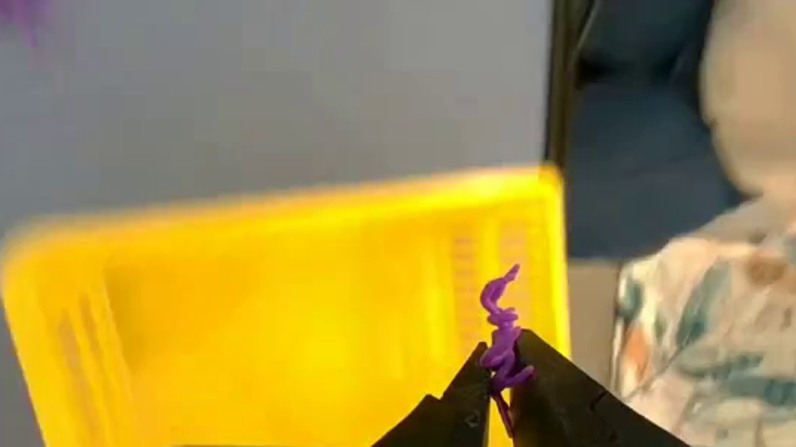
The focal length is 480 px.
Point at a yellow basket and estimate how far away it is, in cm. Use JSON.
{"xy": [254, 326], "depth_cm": 16.4}
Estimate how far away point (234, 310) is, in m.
0.16
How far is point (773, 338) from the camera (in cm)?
150.1
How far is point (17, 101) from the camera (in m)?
0.12
